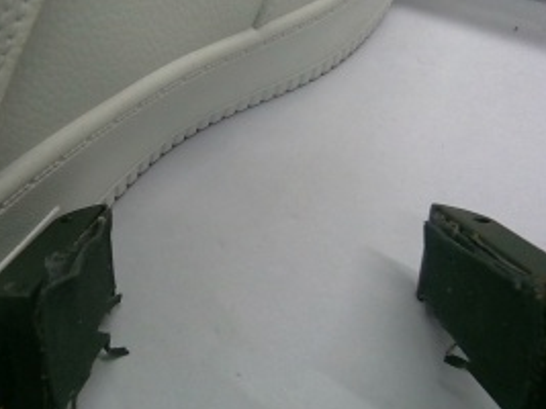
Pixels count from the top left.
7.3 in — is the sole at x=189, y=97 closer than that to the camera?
yes
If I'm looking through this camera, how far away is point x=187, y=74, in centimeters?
~11.3 cm
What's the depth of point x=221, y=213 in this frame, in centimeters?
~12.0 cm
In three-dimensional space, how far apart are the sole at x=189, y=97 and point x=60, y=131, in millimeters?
~39 mm
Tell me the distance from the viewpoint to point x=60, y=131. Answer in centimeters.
~9.1 cm
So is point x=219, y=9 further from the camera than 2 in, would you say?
yes
